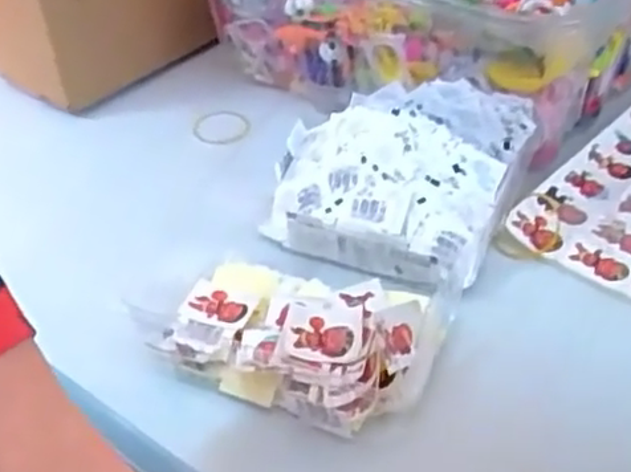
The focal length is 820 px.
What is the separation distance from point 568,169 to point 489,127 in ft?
0.261

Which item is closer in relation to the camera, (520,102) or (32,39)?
(520,102)

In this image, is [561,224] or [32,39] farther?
[32,39]

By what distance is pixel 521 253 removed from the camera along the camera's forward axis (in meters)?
0.492

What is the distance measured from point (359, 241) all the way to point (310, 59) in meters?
0.189

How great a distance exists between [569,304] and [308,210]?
0.527 feet

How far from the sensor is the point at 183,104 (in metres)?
0.655

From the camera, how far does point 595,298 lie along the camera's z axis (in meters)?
0.465

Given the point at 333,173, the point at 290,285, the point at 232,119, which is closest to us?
the point at 290,285

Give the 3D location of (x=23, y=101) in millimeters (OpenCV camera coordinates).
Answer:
(-239, -110, 661)

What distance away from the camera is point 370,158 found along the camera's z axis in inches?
20.14

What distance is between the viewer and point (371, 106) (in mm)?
533

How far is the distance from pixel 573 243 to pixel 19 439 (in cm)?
35.6

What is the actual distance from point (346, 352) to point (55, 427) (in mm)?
202

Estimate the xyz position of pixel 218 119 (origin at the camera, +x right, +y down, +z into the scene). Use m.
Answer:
(-0.074, -0.088, 0.619)

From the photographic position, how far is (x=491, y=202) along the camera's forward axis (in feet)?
1.614

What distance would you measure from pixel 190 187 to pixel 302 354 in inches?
7.20

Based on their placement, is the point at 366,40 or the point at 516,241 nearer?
the point at 516,241

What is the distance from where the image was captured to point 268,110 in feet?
2.003

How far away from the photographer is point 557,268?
0.484 meters

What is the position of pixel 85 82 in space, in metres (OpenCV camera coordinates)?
(-0.213, -0.142, 0.748)

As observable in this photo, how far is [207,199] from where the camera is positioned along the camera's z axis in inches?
21.43

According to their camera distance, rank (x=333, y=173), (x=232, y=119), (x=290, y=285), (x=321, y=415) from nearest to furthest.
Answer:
1. (x=321, y=415)
2. (x=290, y=285)
3. (x=333, y=173)
4. (x=232, y=119)
